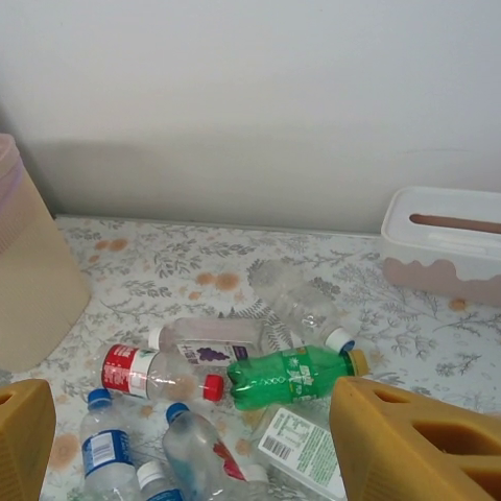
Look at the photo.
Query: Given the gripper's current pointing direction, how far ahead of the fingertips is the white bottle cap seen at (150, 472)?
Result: 9 inches or so.
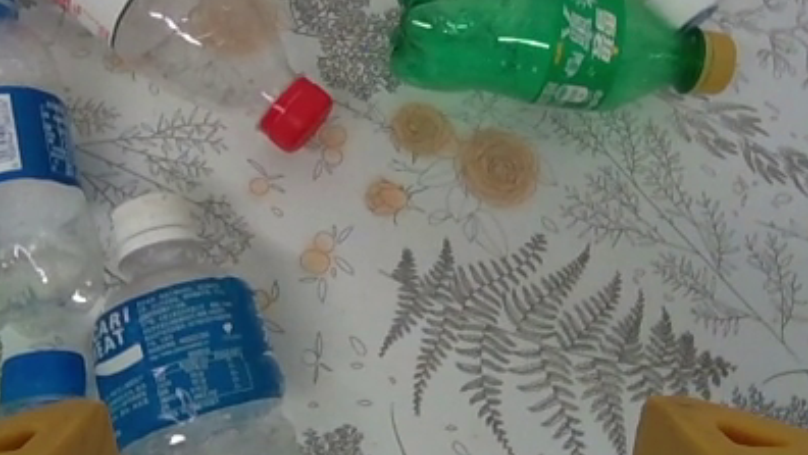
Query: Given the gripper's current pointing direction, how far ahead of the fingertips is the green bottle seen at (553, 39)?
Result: 10 inches or so.
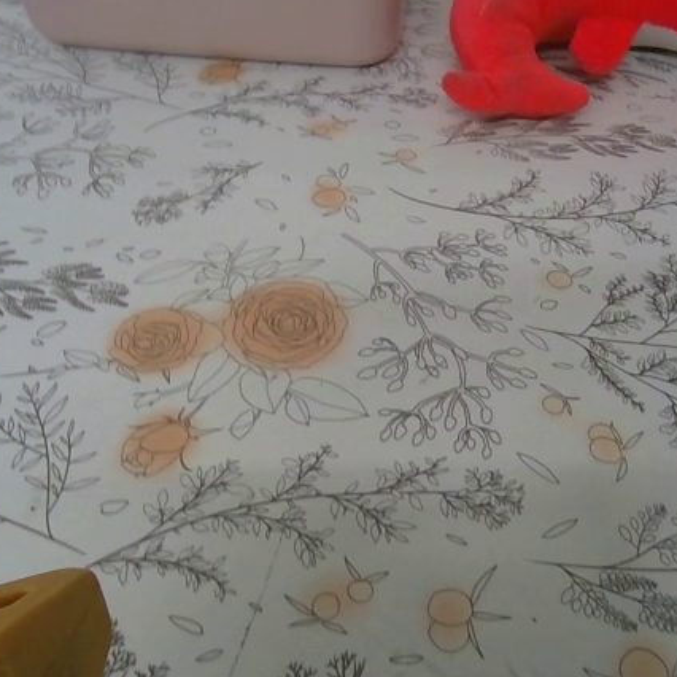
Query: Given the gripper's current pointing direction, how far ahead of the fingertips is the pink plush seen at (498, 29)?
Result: 9 inches or so.
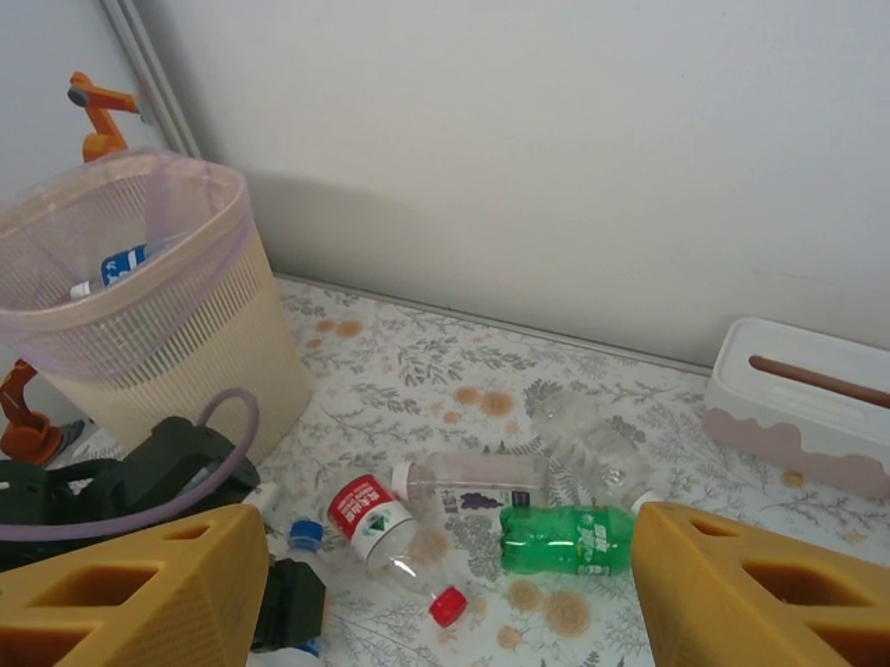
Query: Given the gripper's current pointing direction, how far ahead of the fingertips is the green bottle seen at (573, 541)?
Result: 11 inches or so.
